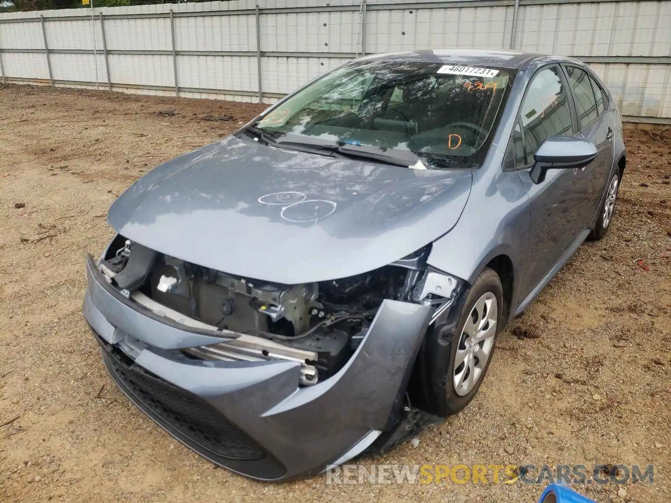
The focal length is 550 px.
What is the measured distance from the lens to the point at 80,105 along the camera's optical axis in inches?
529

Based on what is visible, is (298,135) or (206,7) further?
(206,7)

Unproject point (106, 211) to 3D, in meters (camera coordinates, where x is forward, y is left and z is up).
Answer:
(5.38, 2.26, 0.40)

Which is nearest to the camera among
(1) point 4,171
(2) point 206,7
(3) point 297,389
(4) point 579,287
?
(3) point 297,389

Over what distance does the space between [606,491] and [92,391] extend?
7.97ft

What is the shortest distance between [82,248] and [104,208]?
3.57ft

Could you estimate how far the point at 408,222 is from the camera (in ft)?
7.26

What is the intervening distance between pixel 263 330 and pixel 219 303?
229 millimetres

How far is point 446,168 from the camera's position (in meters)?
2.64

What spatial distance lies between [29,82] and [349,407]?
20.5 m

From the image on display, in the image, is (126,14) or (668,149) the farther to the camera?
(126,14)

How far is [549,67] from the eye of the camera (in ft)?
11.2

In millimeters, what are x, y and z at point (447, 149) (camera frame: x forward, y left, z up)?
(2779, -572, 518)

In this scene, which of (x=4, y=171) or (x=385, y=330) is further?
(x=4, y=171)

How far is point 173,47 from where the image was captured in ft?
46.0

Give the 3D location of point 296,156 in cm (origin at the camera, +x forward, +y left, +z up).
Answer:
(286, 20, 50)

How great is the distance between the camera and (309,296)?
215 cm

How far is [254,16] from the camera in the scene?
1260 centimetres

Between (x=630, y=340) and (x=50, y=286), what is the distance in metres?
3.87

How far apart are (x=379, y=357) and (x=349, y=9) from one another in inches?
419

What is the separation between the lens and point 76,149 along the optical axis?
837 cm

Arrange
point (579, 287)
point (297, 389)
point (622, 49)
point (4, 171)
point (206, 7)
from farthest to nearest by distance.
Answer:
point (206, 7)
point (622, 49)
point (4, 171)
point (579, 287)
point (297, 389)

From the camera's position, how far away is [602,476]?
228 centimetres
